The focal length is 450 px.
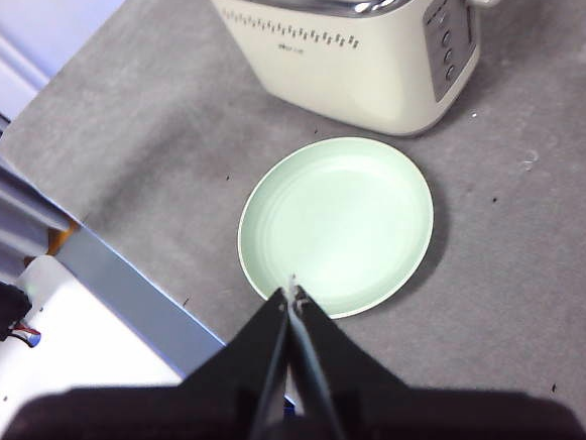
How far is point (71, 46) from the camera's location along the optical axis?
1436mm

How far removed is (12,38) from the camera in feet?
4.303

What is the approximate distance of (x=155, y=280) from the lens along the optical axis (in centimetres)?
52.4

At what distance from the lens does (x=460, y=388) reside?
36.1cm

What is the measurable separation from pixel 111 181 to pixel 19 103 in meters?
1.034

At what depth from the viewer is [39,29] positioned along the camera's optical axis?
1.350 metres

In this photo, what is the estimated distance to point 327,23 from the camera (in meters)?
0.372

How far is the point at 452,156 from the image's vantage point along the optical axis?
1.499ft

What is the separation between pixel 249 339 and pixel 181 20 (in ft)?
2.530

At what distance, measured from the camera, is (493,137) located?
45.0 centimetres

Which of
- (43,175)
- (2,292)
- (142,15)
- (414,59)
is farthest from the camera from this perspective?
(142,15)

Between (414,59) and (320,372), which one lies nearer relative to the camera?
(320,372)

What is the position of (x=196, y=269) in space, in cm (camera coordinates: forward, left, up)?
(51.2, 10.9, -5.6)

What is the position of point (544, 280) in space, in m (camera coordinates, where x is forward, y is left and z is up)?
(0.374, -0.204, -0.049)

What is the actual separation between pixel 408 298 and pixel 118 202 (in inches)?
15.80

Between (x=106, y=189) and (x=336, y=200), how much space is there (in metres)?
0.339

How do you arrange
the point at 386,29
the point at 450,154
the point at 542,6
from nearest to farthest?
the point at 386,29 → the point at 450,154 → the point at 542,6

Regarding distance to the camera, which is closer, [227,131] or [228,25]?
[228,25]

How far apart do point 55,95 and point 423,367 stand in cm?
74.3

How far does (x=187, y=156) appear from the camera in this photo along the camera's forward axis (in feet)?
1.969

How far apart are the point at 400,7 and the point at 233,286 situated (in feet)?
1.009

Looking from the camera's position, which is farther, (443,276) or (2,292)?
(2,292)

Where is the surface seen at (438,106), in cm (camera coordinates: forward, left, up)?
(44.5, -14.2, 11.1)
